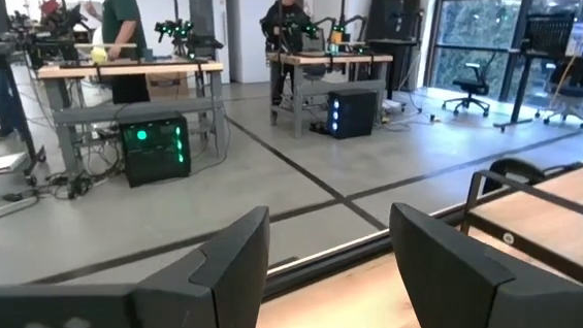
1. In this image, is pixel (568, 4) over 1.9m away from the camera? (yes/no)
Yes
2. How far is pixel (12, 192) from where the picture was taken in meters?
Approximately 2.29m
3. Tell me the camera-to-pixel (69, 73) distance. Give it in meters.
Approximately 2.22m
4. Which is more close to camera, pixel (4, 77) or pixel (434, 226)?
Pixel (434, 226)
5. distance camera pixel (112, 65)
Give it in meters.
Approximately 2.42m
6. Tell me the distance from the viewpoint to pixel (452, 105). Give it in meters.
Approximately 5.10m
